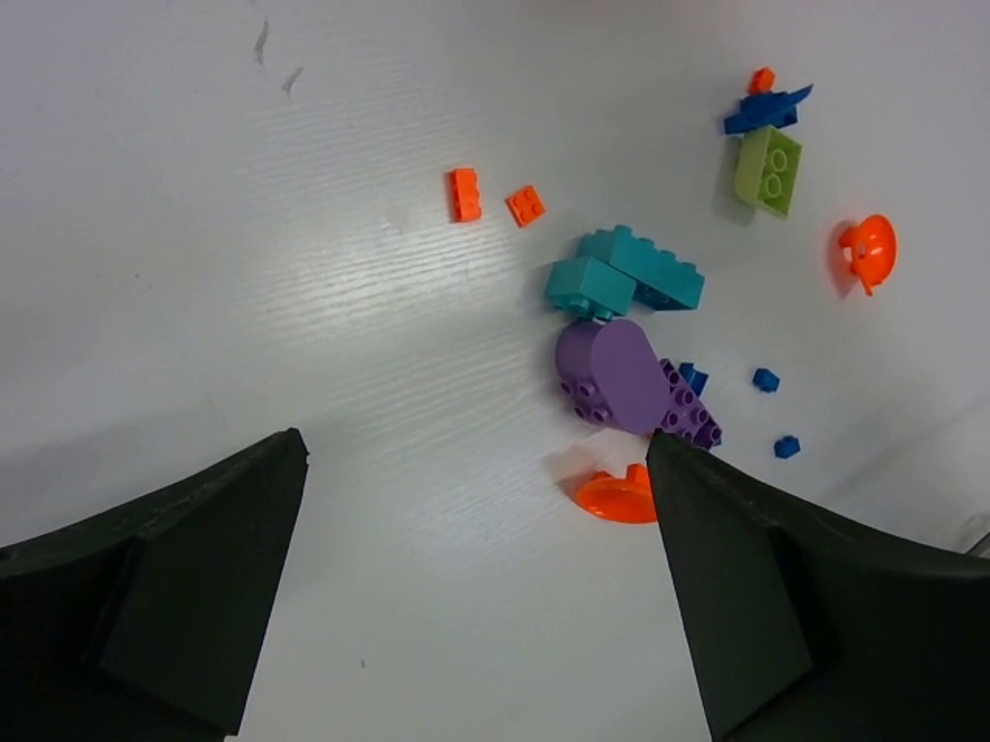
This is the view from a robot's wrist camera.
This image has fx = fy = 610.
If you listed the objects in the order a Hebrew reader scans a line, which comes last, the lime green lego at 768,155 or the purple brick at 613,379? Format: JSON
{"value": "the purple brick"}
If the lime green lego at 768,155 were pushed sideways toward the image's middle, would it go left or right? Format: JSON
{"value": "left"}
